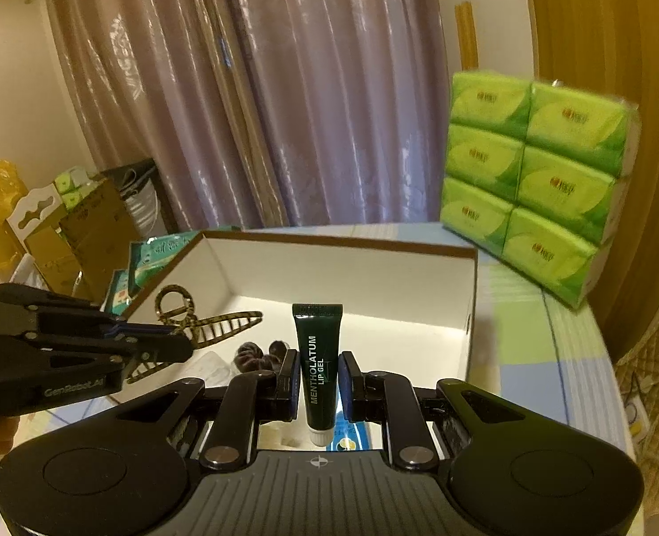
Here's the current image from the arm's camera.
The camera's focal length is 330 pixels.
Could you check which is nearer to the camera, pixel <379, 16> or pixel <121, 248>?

Pixel <379, 16>.

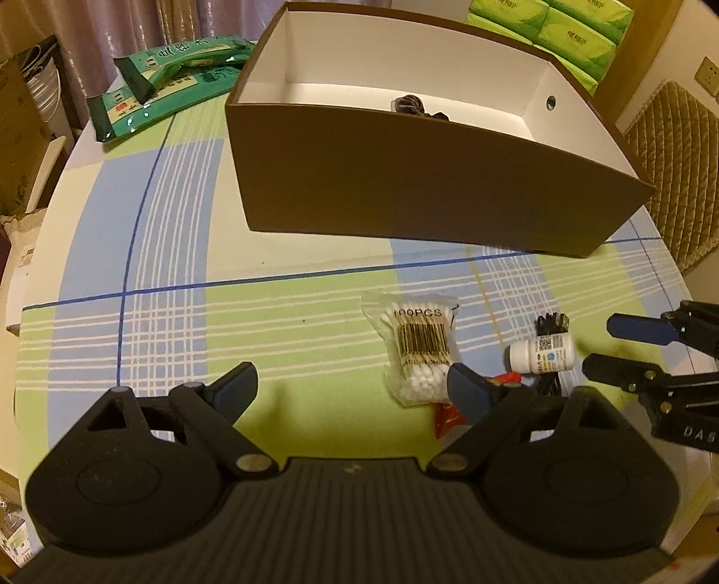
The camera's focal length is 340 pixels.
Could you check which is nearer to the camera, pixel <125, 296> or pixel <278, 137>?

Pixel <278, 137>.

